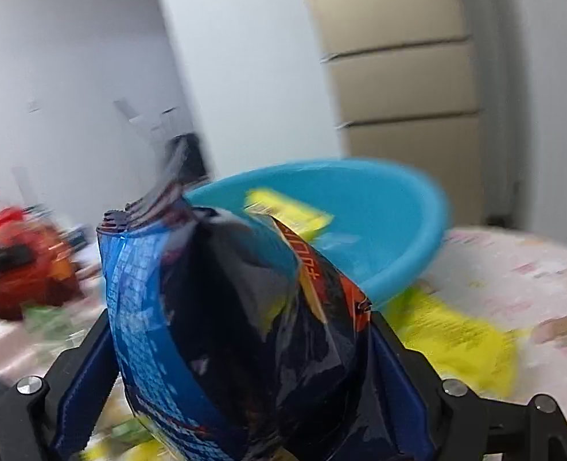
- depth to the blue plastic basin at column 384, row 233: 40 centimeters.
- the point at column 185, row 309-to-point at column 466, row 271 depth gap: 29 centimeters.
- measured depth of the point at column 157, row 20: 320 centimeters.
- the point at column 287, row 95 vs the point at column 51, row 108 farther: The point at column 51, row 108.
- measured depth of the point at column 235, row 433: 7 centimeters.
- range to the point at column 129, row 97: 301 centimeters.
- Euclidean distance the blue plastic basin at column 384, row 233 to the point at column 287, row 95: 154 centimeters.
